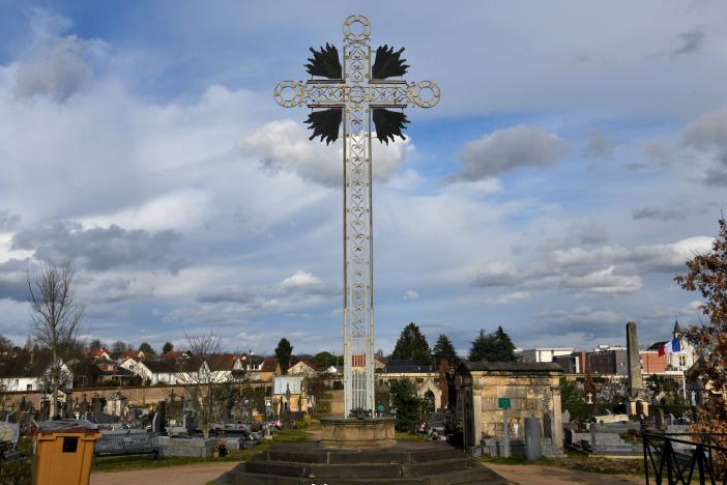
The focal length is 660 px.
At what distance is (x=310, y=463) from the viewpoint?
1397 centimetres

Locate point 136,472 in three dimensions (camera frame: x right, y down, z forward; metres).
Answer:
(-6.35, 6.40, 18.48)

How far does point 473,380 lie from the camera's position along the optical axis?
73.4 feet

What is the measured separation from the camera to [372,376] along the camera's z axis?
15714 mm

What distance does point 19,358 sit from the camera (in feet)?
212

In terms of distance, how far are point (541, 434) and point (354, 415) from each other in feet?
27.9

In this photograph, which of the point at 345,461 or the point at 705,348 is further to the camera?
the point at 345,461

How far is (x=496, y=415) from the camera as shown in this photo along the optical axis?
74.1 ft

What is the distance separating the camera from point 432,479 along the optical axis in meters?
13.4

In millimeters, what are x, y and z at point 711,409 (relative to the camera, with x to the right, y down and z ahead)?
(5255, 2521, 9993)

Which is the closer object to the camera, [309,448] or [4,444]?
[309,448]

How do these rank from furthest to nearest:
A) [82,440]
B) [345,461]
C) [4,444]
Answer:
[4,444] → [345,461] → [82,440]

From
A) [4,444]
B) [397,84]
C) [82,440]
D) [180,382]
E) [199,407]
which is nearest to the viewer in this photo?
[82,440]

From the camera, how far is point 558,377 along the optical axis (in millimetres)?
23448

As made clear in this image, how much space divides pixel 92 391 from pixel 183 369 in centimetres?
1222

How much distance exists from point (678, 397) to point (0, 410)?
52.5 m

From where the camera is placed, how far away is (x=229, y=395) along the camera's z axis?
3817 cm

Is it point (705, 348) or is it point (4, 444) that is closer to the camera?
point (705, 348)

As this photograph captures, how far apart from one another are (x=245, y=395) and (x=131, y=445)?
35.1m

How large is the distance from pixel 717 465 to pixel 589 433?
14684 mm

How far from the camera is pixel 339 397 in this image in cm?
7493

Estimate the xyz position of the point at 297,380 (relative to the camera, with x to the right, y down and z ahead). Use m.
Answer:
(-5.19, 10.91, 52.28)

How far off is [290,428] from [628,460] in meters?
22.6
